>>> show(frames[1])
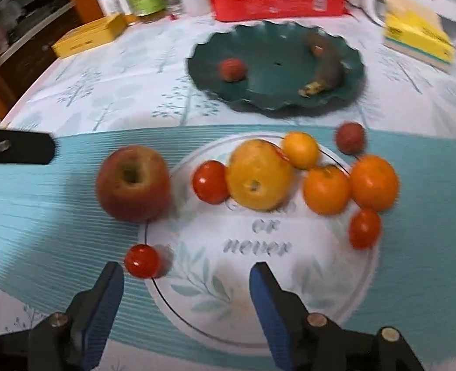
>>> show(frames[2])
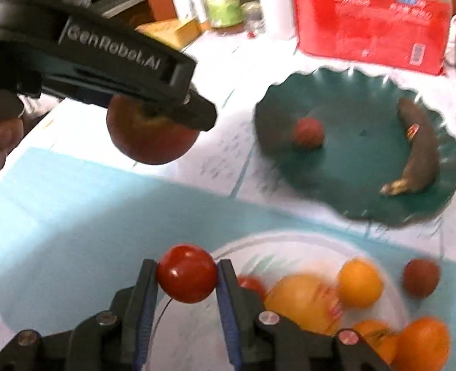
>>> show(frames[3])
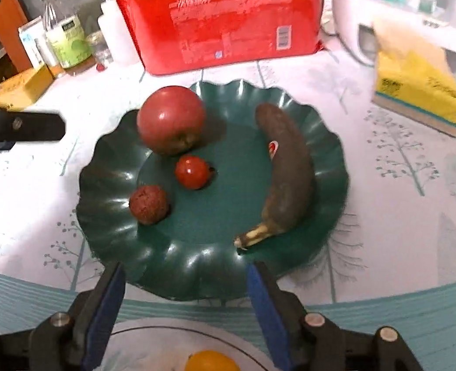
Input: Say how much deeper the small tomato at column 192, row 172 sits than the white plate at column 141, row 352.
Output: ~60 millimetres
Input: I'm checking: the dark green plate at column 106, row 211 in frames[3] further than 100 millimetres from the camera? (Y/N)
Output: Y
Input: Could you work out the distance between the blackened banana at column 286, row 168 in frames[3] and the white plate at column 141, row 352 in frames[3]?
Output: ~174 millimetres
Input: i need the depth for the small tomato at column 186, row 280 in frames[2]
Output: ~105 millimetres
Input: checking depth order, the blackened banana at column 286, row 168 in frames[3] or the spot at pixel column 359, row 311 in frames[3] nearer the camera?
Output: the spot at pixel column 359, row 311 in frames[3]
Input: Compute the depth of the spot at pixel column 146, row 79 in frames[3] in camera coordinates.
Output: ~387 millimetres
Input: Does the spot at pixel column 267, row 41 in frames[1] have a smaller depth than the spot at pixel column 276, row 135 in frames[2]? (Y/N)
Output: N
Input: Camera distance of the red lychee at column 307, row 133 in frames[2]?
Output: ~254 millimetres
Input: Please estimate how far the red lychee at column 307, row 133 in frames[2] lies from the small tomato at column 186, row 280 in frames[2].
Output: ~199 millimetres
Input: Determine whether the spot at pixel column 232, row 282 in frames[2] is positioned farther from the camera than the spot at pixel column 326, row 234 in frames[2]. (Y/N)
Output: N
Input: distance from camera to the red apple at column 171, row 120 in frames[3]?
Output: ~227 millimetres
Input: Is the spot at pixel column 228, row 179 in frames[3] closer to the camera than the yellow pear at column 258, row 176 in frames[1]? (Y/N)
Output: N
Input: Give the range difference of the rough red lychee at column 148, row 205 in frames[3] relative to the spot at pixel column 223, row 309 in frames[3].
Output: ~27 millimetres
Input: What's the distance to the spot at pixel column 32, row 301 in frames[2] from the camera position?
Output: ~198 millimetres
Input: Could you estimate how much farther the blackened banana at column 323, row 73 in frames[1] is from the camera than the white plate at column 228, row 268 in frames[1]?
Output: ~90 millimetres
